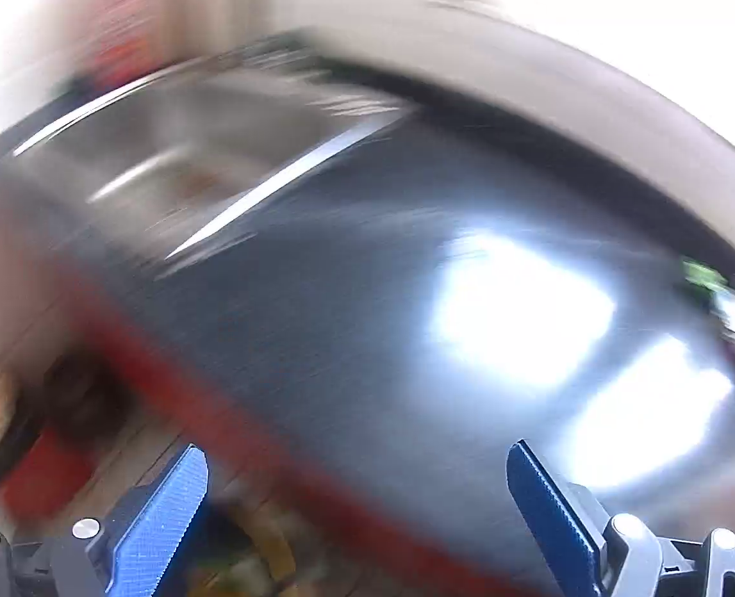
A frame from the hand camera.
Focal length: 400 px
[request] is the camera less than 530 millimetres away from the point at 123,302
Format: JSON
[reply] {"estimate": true}
[request] is the camera less than 400 millimetres away from the point at 70,400
Format: JSON
[reply] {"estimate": false}
[request] is the camera less than 200 millimetres away from the point at 570,224
Format: JSON
[reply] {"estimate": false}
[request] is the camera less than 260 millimetres away from the point at 552,148
Format: JSON
[reply] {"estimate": false}
[request] is the camera less than 1000 millimetres away from the point at 211,20
Format: JSON
[reply] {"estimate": true}
[request] is the camera less than 700 millimetres away from the point at 259,246
Format: JSON
[reply] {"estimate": true}
